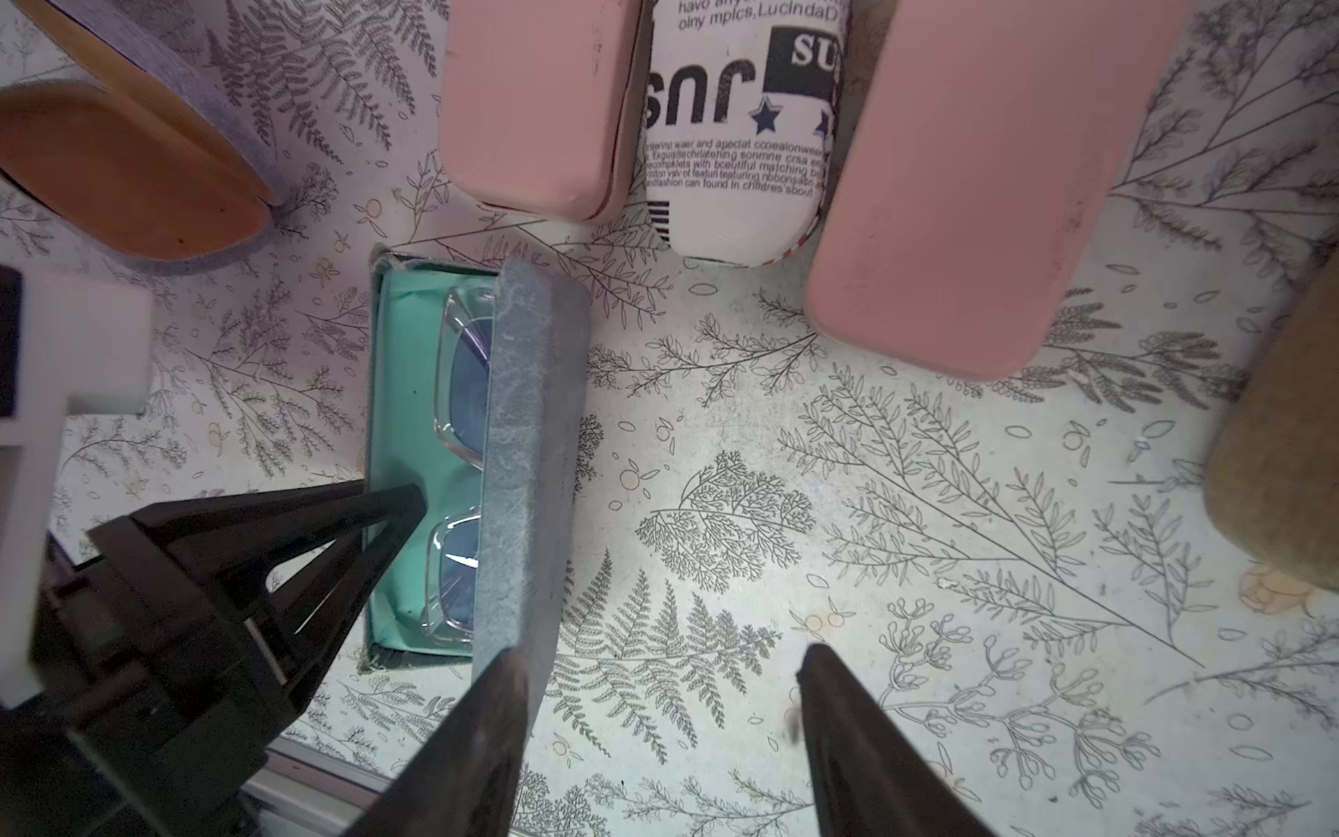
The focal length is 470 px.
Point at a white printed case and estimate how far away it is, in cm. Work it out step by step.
Location: (740, 138)
Opposite edges: (644, 120), (833, 137)
Size in the image = sqrt((833 - 644)**2 + (137 - 120)**2) = 190 px
Actual size ~ 6.4 cm
Distance = focal length * actual size / size in the image = 470 * 6.4 / 190 = 15.8 cm
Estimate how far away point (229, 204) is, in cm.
22.5
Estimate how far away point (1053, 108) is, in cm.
13.7
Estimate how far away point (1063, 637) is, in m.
0.181
